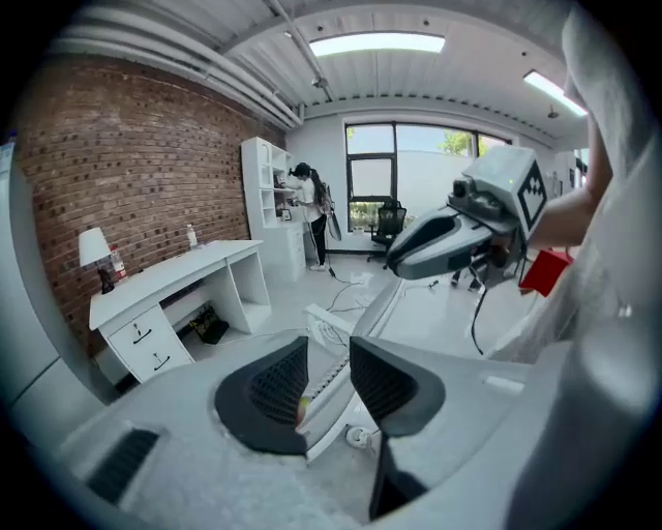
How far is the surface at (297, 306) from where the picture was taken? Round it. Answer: 1.6 m
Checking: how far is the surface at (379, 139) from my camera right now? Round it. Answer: 2.5 m
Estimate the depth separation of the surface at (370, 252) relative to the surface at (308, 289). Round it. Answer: 1.0 m
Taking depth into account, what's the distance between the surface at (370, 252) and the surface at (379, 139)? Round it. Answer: 2.2 m
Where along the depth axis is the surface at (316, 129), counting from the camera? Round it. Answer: 2.4 m
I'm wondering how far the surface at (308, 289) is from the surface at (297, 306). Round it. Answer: 0.4 m
